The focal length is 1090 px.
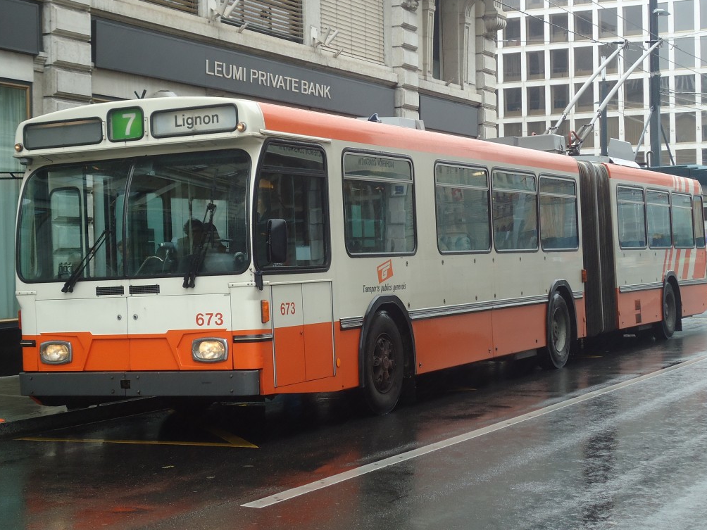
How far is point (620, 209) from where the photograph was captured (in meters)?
17.4

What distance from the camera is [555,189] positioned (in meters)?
15.1

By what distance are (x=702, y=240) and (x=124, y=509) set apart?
54.5ft

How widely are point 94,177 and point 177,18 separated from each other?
7.92m

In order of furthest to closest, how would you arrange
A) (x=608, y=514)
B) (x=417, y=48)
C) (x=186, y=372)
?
(x=417, y=48) → (x=186, y=372) → (x=608, y=514)

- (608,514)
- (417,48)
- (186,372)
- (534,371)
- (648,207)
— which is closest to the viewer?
(608,514)

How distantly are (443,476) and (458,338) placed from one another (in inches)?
184

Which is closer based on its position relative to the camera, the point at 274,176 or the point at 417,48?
the point at 274,176

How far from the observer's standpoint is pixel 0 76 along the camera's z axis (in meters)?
14.1

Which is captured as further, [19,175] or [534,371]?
[534,371]

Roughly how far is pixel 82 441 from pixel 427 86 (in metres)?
15.7

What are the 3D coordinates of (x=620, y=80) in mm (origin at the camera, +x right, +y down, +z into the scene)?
(6900, -4763, 27977)

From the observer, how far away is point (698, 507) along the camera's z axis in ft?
21.4

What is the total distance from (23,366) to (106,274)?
115 cm

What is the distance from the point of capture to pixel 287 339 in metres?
9.21

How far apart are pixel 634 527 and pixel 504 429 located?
3.54 metres

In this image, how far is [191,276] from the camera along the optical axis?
355 inches

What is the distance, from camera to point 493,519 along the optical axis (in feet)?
20.9

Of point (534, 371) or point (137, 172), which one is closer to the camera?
point (137, 172)

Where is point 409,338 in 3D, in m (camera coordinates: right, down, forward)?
(0.57, 0.75, 11.16)

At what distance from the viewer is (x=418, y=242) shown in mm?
11425

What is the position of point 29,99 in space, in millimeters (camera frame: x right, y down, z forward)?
(-4361, -2226, 14602)

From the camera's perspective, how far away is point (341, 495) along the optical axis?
708 centimetres
